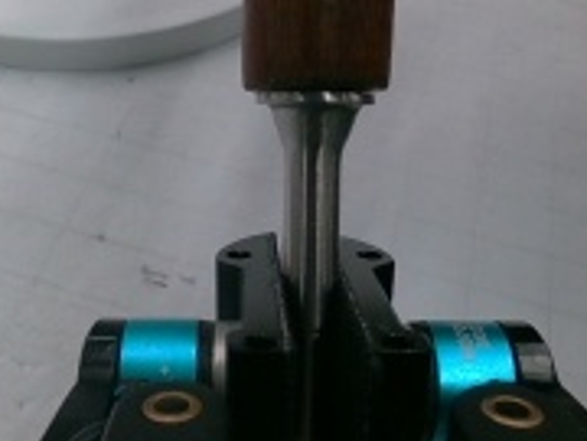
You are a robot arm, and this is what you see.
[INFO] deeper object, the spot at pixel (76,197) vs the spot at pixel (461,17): The spot at pixel (461,17)
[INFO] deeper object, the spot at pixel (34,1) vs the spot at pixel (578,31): The spot at pixel (578,31)
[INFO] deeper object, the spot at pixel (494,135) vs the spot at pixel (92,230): The spot at pixel (494,135)
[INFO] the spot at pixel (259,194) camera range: 0.224 m
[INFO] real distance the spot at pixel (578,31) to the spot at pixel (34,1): 0.213 m
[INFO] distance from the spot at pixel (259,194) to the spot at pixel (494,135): 0.089 m
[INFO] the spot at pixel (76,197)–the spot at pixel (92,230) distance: 0.014 m
